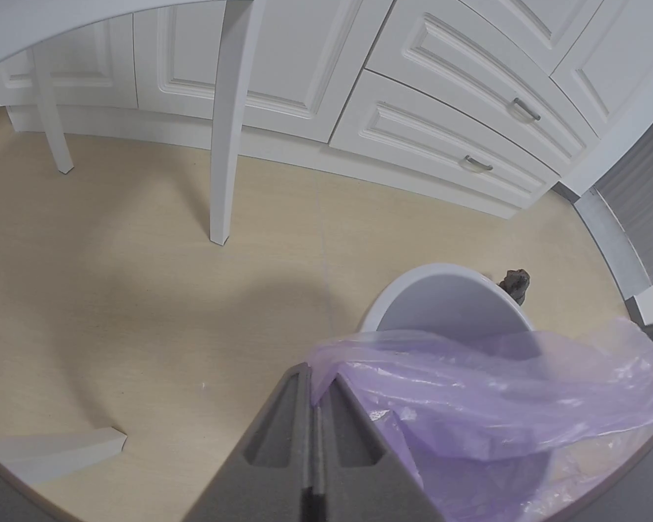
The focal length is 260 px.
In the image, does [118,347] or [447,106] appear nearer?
[118,347]

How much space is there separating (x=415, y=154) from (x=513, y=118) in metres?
0.263

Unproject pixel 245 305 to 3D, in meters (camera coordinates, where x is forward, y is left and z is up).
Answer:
(0.373, 0.122, -0.069)

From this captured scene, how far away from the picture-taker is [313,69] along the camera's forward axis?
370 mm

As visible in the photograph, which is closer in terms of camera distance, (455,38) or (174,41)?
(174,41)

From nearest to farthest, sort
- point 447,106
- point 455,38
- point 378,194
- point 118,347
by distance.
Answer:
1. point 118,347
2. point 455,38
3. point 447,106
4. point 378,194

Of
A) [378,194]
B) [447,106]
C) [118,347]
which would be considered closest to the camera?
[118,347]

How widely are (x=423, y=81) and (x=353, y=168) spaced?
0.259m

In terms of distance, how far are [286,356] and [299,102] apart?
44.3 cm

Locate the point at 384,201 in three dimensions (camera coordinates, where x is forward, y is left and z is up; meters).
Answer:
(0.627, -0.148, 0.148)

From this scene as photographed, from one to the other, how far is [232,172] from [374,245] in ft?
1.095

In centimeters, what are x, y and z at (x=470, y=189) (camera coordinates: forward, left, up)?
(69.7, -43.9, 21.0)

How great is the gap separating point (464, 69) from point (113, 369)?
29.58 inches

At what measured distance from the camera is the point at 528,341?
0.187 metres

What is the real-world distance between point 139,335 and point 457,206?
862 mm

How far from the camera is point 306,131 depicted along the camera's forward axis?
48.3cm

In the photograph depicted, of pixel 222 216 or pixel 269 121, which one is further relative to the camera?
pixel 269 121

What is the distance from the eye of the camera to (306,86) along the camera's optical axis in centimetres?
39.8

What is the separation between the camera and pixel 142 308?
0.310m

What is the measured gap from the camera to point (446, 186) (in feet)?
2.209

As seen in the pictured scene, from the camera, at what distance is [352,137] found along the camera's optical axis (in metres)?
0.506

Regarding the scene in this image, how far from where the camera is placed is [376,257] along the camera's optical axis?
1.705 feet

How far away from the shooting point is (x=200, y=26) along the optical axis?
0.273 m
